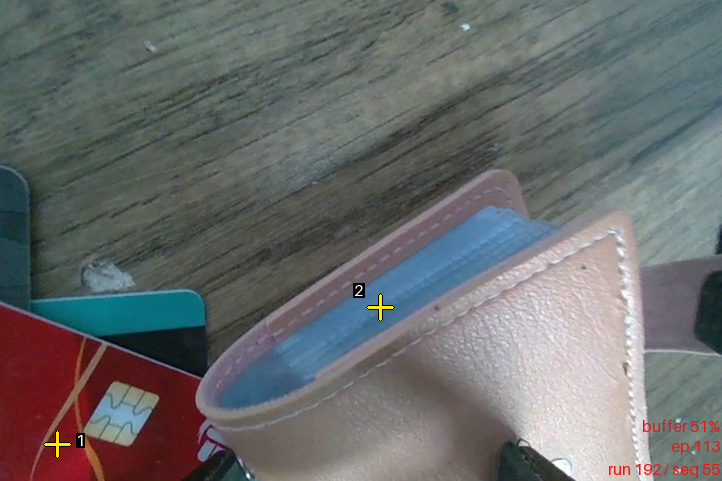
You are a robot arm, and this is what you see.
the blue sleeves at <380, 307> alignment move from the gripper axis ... Right: 0.1 centimeters and up: 3.4 centimeters.
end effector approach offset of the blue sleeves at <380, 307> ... 0.6 centimeters.
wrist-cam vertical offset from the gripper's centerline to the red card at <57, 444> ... Up: 1.6 centimeters.
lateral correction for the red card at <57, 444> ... Left.
